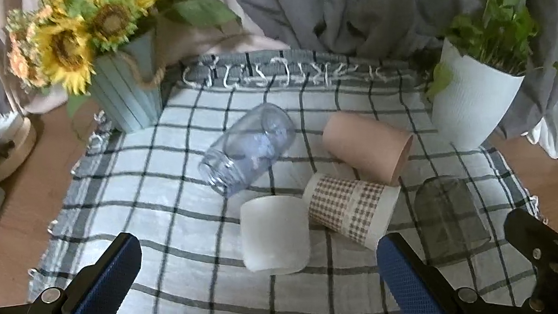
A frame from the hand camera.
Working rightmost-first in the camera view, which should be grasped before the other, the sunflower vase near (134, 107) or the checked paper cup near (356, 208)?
The checked paper cup
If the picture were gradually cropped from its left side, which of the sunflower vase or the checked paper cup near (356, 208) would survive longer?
The checked paper cup
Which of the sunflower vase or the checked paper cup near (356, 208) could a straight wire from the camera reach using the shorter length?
The checked paper cup
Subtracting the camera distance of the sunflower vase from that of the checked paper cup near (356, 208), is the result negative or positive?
Negative
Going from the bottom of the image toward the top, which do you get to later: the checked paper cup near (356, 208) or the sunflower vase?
The sunflower vase
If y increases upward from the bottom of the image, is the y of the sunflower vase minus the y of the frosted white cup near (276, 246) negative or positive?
Positive
